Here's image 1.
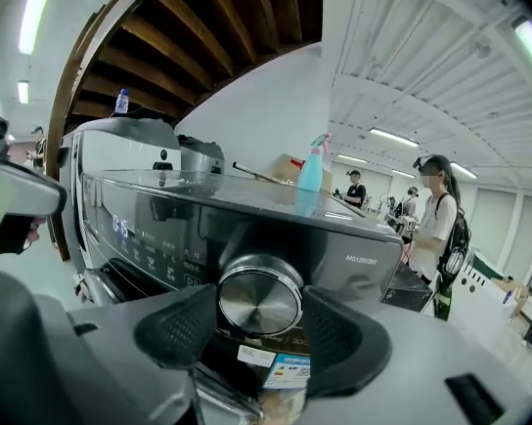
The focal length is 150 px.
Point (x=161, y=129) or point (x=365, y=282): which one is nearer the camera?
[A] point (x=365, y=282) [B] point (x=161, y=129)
A
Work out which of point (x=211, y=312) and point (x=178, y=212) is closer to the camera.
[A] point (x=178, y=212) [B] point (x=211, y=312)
B
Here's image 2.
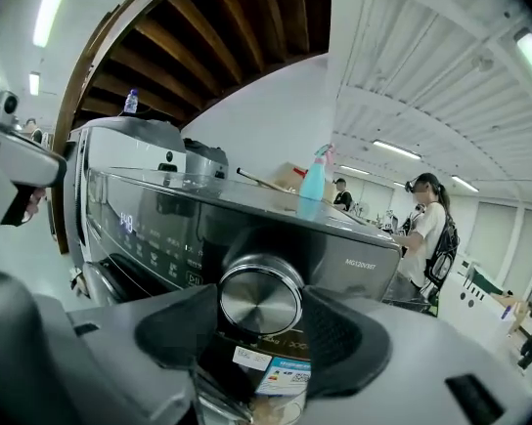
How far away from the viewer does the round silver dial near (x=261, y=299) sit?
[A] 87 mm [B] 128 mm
A
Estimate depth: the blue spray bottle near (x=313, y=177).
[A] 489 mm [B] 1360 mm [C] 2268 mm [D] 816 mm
A
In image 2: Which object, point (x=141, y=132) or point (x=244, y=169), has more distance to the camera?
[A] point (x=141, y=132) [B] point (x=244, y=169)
B
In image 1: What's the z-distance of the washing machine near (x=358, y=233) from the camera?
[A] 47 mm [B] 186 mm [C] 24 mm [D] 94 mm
D
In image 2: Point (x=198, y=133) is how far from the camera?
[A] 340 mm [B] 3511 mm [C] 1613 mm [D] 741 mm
C
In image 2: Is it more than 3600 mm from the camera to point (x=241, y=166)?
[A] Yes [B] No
B
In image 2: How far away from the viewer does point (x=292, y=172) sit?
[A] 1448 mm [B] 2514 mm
A
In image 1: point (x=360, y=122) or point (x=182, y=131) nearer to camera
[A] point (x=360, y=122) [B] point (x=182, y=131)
B
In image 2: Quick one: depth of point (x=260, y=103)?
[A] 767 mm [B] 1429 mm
B
